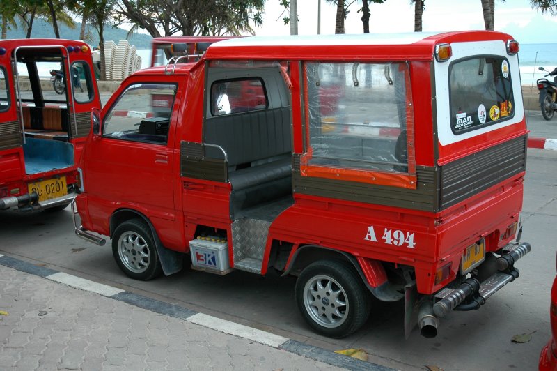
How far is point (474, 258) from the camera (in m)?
4.115
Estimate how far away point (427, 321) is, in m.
3.910
